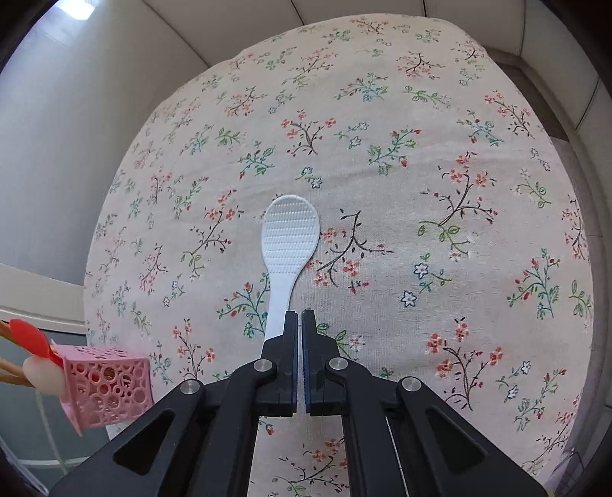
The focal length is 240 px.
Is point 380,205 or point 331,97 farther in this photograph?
point 331,97

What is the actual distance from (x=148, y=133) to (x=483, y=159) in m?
0.472

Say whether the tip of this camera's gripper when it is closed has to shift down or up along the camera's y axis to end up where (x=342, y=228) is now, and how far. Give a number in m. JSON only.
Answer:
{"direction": "up", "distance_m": 0.056}

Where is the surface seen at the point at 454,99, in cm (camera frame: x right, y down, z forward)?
(13.9, -14.1, 13.7)

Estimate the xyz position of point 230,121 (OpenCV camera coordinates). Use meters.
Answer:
(-0.077, -0.156, 0.227)

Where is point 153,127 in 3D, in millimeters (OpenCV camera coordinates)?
(-261, -236, 315)

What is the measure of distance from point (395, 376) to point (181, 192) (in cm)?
26.0

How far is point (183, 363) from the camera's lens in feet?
0.574

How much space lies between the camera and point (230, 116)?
229 millimetres

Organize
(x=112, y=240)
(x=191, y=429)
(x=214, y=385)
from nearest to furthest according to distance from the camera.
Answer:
(x=191, y=429)
(x=214, y=385)
(x=112, y=240)

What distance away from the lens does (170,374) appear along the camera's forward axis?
0.587ft

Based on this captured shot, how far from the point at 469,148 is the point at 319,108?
137 millimetres

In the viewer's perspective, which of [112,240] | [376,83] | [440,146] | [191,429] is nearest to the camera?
[191,429]

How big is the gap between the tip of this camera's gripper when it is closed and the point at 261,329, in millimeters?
40

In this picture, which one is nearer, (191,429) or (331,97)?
(191,429)

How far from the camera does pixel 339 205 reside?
0.519ft

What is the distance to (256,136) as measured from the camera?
0.677ft

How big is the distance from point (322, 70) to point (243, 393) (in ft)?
0.936

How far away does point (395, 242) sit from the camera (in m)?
0.137

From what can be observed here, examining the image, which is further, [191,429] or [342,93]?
[342,93]

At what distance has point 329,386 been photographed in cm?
7.4

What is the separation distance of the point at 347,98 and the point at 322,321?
0.632ft

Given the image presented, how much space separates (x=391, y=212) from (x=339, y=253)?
0.044 m

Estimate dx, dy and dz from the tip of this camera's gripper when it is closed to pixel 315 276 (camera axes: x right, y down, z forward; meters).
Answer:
(0.010, -0.025, 0.022)

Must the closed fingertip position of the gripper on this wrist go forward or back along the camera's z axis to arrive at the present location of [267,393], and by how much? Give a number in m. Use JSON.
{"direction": "back", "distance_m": 0.058}

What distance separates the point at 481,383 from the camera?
0.310ft

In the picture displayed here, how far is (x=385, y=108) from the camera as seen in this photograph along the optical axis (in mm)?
161
